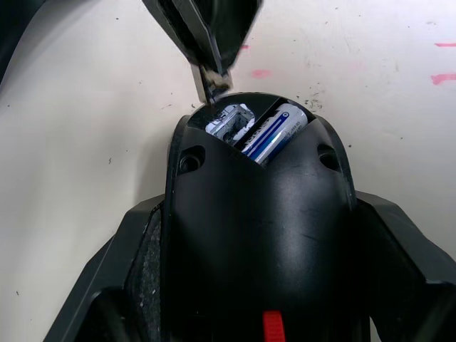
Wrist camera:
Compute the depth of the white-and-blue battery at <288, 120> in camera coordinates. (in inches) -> Looks like 3.7 in.
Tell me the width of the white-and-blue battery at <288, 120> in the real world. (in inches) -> 0.4 in, roughly.
